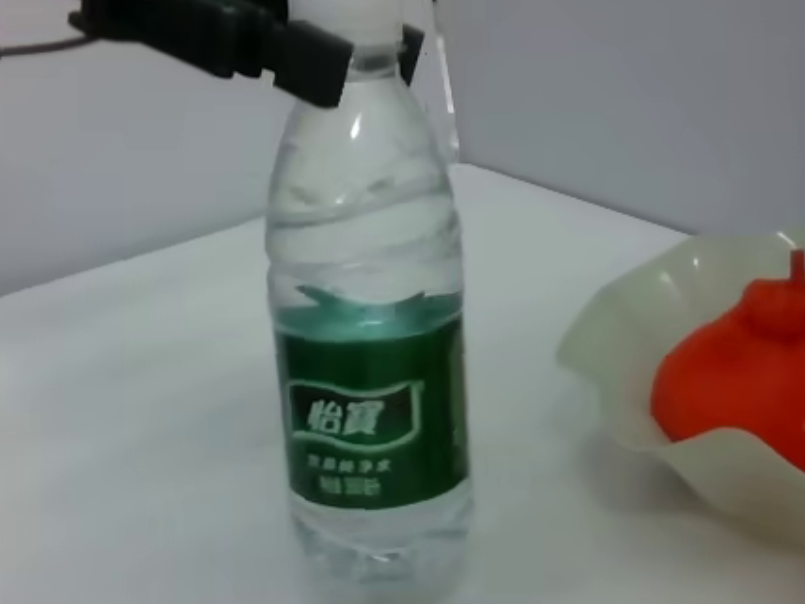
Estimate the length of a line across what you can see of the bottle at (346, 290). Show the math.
Real size ≈ 5.9 cm
Opposite edges: (269, 294), (461, 286)
Size in pixels = √((461 - 269)² + (294 - 286)²) = 192 px
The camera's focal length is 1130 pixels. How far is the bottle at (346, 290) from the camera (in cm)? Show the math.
Distance = focal length × real size / size in pixels = 1130 × 5.9 / 192 = 34.7 cm
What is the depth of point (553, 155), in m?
0.794
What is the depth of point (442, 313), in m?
0.345
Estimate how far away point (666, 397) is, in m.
0.432
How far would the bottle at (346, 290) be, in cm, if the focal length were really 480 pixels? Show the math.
Distance = focal length × real size / size in pixels = 480 × 5.9 / 192 = 14.8 cm
